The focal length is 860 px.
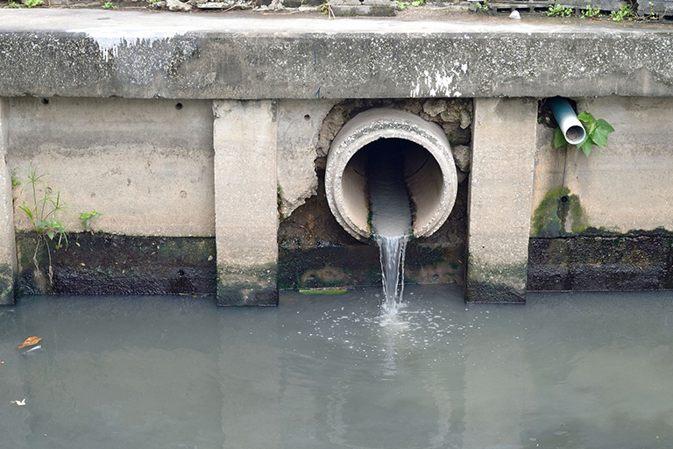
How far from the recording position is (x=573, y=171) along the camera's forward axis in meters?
6.19

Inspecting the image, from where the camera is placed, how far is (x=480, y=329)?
596cm

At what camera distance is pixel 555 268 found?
6.39m

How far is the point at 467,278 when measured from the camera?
6230mm

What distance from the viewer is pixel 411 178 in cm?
727

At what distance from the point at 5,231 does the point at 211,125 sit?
162cm

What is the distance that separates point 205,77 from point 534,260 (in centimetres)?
271

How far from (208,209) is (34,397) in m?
1.77

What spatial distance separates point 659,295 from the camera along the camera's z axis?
6.39 meters

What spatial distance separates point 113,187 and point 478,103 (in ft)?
8.65

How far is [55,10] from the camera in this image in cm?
700

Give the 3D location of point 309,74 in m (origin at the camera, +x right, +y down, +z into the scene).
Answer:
(-0.18, -0.99, 5.72)

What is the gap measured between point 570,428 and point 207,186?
9.67 ft

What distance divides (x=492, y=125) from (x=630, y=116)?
3.34 ft

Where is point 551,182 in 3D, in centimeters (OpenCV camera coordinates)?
(154, -30, 621)

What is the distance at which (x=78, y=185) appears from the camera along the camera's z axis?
20.2ft

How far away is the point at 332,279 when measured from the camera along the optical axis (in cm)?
646

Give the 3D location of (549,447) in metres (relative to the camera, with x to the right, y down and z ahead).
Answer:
(1.16, 1.22, 4.73)
